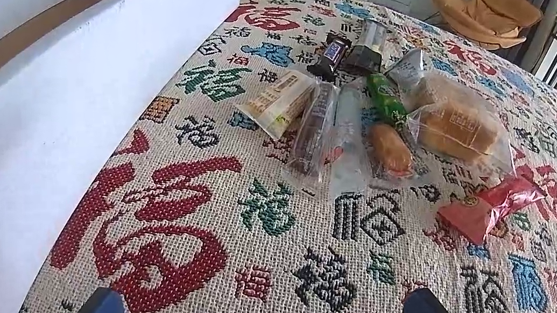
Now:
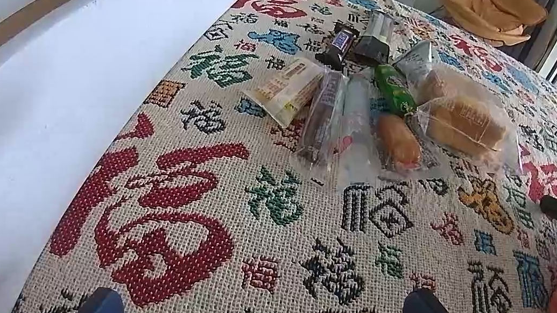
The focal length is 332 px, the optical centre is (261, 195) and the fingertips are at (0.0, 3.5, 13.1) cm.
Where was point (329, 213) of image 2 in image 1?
[321, 222]
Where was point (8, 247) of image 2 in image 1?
[11, 259]
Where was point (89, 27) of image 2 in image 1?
[85, 45]
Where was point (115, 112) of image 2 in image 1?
[111, 128]
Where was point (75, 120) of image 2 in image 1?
[73, 136]
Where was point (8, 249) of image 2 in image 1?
[11, 261]
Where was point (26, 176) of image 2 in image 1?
[27, 190]
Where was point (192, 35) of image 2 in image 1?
[186, 50]
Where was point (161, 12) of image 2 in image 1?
[154, 29]
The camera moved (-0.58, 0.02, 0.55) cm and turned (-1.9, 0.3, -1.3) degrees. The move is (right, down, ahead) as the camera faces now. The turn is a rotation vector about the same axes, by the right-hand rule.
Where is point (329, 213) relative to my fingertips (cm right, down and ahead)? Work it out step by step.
Match in image 1: (321, 222)
Lens distortion: too large to triangulate
Estimated depth ≈ 20.0 cm
Right of the camera = (x - centre x) × depth / focal length = (329 - 261) × 20.0 / 332 = 4.1 cm
Down from the camera = (y - centre y) × depth / focal length = (213 - 195) × 20.0 / 332 = 1.1 cm
Offset = (right, down, depth) - fingertips = (4.1, 1.1, 20.0) - (0.0, 3.5, 13.1) = (4.1, -2.4, 6.9) cm
Between the fingers? no
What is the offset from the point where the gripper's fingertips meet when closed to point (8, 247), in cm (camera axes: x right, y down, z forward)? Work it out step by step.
Match in image 1: (11, 259)
Lens distortion: too large to triangulate
Estimated depth ≈ 12.0 cm
Right of the camera ≈ -11.8 cm
Down from the camera ≈ 2.4 cm
Offset = (right, down, depth) - fingertips = (-11.8, 2.4, 12.0) - (0.0, 3.5, 13.1) = (-11.8, -1.1, -1.1) cm
Between the fingers? no
